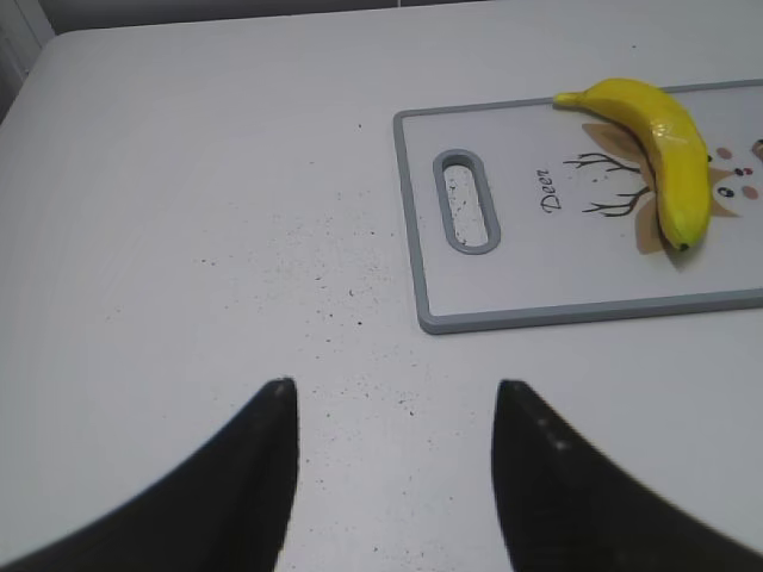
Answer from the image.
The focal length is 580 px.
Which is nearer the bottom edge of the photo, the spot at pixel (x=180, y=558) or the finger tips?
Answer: the spot at pixel (x=180, y=558)
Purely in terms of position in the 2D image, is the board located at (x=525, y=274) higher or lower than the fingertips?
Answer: higher
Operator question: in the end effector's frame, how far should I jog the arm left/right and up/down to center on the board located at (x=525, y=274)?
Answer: right by 9.3 cm and down by 7.3 cm
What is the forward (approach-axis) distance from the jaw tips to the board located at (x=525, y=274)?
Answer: 27.7 cm
